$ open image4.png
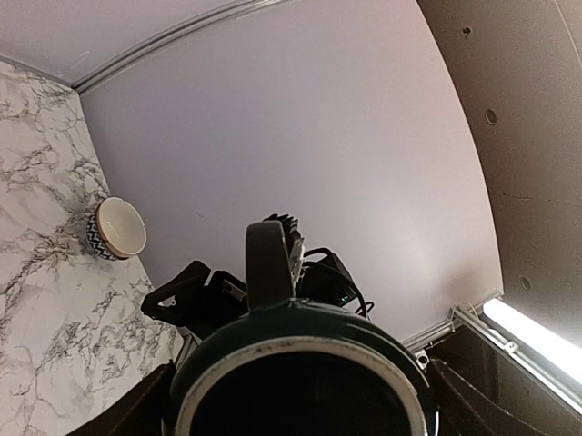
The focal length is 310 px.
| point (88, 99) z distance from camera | 632 millimeters. |
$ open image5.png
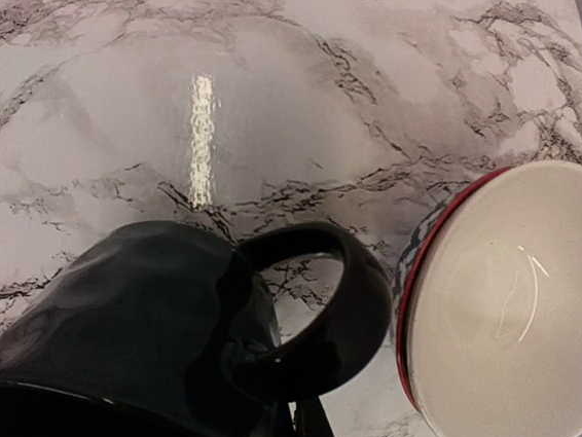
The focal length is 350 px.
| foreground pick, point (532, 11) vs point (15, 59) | Point (15, 59). |
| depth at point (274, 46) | 158 millimeters. |
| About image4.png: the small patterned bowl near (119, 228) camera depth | 543 millimeters. |
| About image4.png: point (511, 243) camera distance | 2084 millimeters. |
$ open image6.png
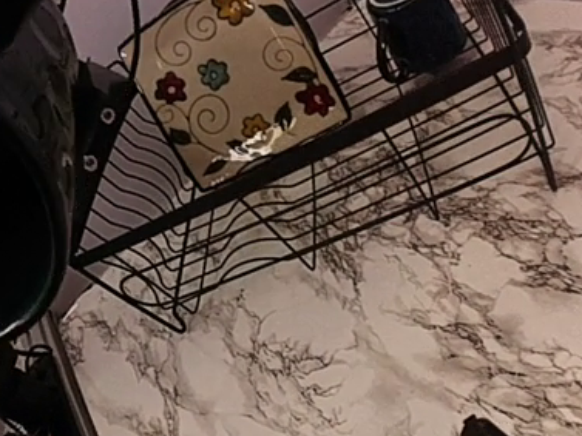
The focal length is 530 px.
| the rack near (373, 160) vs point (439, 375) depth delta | 180 millimeters. |
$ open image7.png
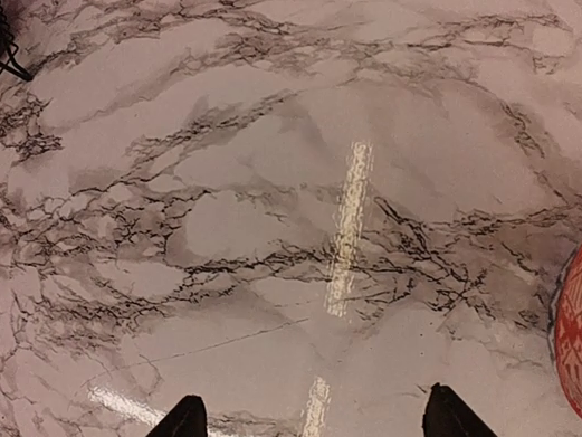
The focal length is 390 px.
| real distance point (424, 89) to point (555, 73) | 98 millimeters. |
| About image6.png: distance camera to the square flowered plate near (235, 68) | 585 millimeters. |
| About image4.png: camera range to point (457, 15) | 1650 millimeters. |
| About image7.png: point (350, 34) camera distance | 240 millimeters. |
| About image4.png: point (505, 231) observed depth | 2114 millimeters. |
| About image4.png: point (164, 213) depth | 697 millimeters. |
